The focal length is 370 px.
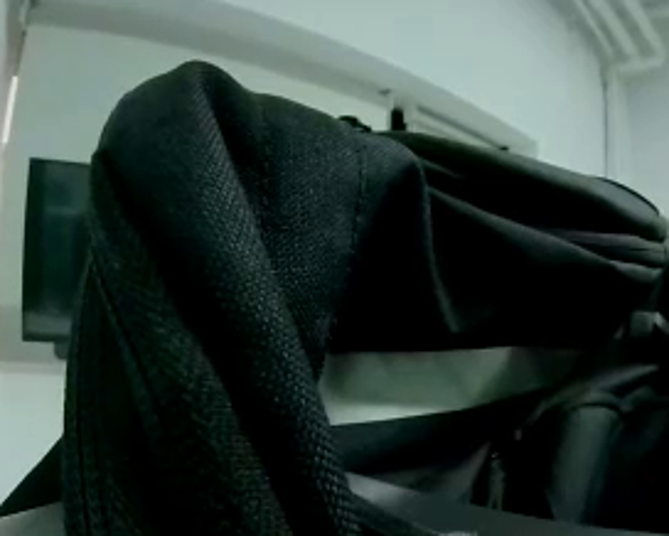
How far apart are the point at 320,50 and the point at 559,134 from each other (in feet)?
5.016

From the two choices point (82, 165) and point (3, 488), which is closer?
point (3, 488)

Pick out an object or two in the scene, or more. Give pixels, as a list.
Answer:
- black woven strap (200, 379)

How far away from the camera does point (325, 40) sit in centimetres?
112.0

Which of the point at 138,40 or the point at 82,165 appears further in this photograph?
the point at 138,40

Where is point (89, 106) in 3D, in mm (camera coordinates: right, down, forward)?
(-670, -480, 865)

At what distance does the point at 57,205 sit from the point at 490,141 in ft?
6.249

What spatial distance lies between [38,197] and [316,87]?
39.60 inches

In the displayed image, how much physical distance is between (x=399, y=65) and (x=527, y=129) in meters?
0.871

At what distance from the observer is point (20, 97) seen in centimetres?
75.1

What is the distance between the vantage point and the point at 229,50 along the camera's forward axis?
3.552 ft

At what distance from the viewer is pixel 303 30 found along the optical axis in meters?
1.064

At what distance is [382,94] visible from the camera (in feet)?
4.712

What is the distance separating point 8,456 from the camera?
365mm

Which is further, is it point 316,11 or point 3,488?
point 316,11

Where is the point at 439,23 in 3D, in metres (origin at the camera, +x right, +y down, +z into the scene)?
(0.458, -0.979, 1.396)

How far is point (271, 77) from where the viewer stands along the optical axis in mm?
1170

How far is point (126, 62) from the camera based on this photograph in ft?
2.981
